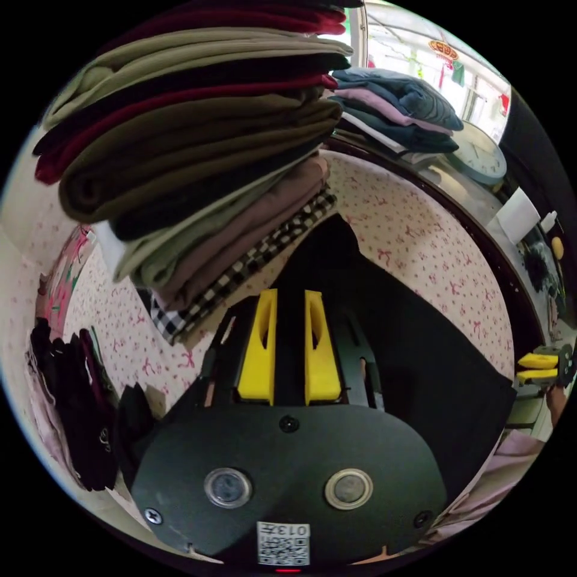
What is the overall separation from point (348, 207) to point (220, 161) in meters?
0.250

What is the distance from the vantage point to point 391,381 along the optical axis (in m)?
0.175

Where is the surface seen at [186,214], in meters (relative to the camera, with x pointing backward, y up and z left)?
(-0.124, 0.069, 0.094)

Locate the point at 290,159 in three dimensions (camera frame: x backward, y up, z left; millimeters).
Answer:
(-180, 171, 2)

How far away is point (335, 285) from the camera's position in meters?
0.227

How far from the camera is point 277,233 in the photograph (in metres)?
0.233

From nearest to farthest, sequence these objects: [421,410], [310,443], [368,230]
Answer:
[310,443] < [421,410] < [368,230]

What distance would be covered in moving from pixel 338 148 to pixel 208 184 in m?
0.474

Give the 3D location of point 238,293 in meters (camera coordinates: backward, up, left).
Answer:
(-0.235, -0.001, 0.076)

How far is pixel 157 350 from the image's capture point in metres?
0.208

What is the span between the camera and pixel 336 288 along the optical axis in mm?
226

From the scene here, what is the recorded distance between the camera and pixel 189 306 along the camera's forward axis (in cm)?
19.0

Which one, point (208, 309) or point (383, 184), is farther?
point (383, 184)

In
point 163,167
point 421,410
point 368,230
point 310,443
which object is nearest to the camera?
point 310,443

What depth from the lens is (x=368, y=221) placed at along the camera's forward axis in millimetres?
273

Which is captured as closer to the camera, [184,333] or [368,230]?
[184,333]

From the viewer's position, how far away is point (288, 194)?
206 millimetres

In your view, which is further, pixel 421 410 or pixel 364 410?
pixel 421 410

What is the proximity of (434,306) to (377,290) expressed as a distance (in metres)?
0.105

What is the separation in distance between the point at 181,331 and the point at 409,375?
0.304m

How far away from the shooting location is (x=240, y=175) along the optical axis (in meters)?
0.140

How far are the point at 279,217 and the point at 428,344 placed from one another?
10.82 inches

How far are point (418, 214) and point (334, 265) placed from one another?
24.7cm
